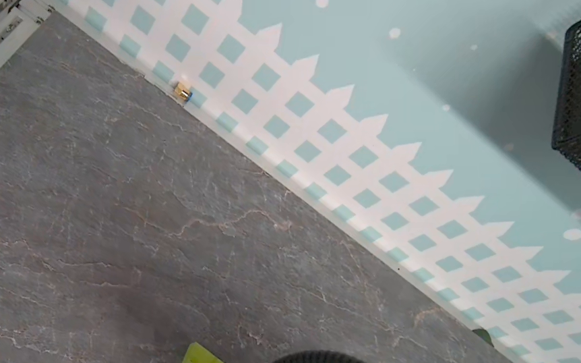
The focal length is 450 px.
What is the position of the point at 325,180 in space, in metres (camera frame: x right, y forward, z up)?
(0.046, 0.765, -0.001)

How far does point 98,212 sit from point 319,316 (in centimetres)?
33.4

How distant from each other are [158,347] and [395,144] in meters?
0.42

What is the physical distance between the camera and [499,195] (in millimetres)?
731

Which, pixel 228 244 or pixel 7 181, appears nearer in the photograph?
pixel 7 181

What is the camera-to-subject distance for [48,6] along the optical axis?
23.25 inches

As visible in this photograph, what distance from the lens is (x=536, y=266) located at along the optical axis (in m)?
0.81

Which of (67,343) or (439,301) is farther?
(439,301)

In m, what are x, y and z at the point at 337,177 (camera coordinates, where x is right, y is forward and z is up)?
(0.062, 0.758, 0.002)

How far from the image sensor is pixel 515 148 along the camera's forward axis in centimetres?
68.0

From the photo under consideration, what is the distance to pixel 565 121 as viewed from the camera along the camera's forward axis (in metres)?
0.46

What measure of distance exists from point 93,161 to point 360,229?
1.558 ft

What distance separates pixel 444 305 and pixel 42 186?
0.73 meters

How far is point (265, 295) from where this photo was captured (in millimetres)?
603

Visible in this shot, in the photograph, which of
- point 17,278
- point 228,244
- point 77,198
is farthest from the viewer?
point 228,244

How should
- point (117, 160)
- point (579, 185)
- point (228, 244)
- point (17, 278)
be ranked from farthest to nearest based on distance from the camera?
1. point (579, 185)
2. point (228, 244)
3. point (117, 160)
4. point (17, 278)

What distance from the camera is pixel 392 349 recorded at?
2.347 ft

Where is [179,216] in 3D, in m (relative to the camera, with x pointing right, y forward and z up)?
(-0.142, 0.566, -0.041)

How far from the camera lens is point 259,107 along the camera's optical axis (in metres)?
0.69

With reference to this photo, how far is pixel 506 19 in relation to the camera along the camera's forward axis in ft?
1.89

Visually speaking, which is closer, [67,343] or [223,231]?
[67,343]

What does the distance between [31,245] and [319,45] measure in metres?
0.42

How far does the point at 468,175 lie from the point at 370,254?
17.1cm
